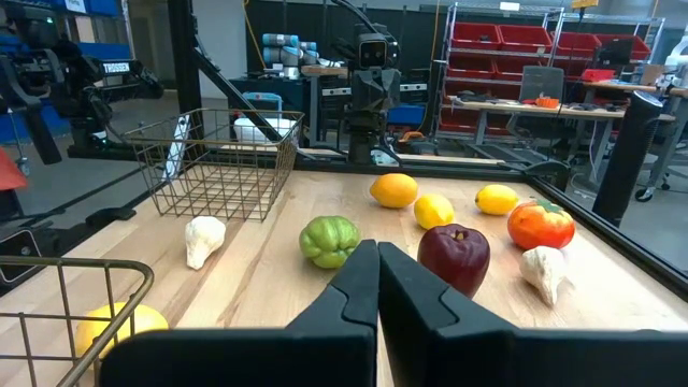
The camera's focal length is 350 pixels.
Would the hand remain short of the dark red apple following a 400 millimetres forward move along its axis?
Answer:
no
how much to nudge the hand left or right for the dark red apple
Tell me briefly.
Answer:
Probably 92 millimetres right.
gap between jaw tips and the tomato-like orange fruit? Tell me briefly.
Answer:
Roughly 420 millimetres.
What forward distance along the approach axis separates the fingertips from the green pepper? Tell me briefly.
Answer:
Estimated 251 millimetres.
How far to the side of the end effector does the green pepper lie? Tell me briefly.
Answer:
That's 30 millimetres left.
